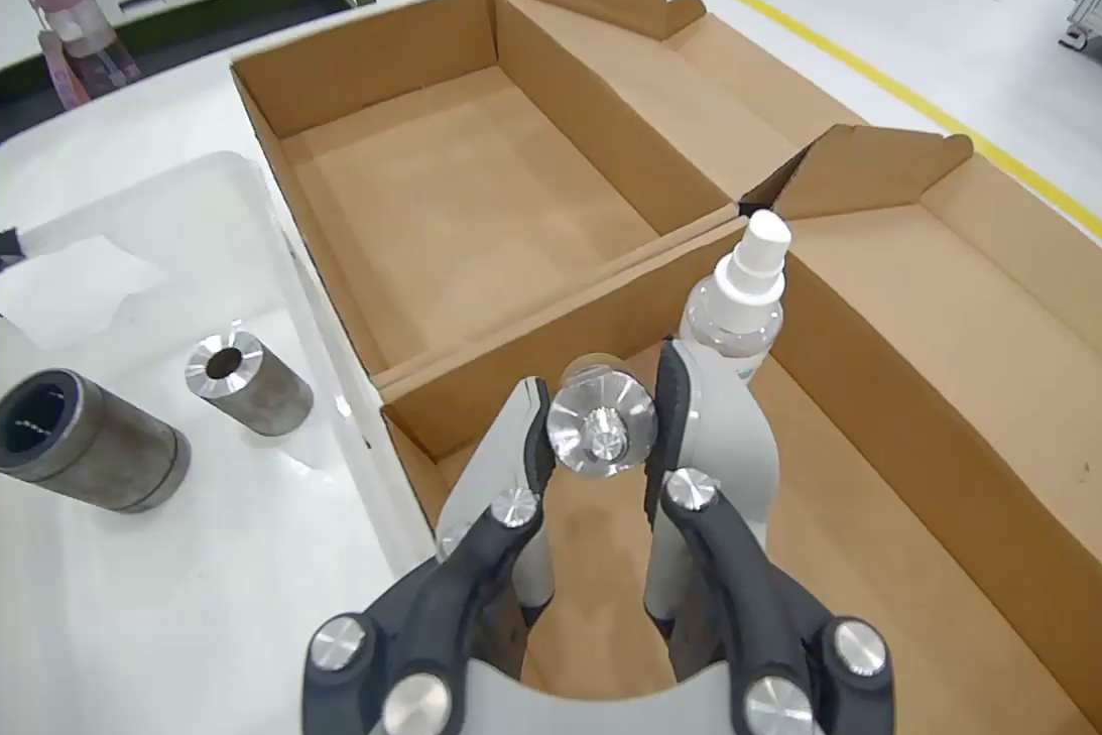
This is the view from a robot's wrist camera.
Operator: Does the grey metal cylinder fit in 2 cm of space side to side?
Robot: no
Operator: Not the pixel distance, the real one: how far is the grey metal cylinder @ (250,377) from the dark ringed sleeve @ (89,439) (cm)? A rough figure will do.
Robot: Estimated: 7 cm.
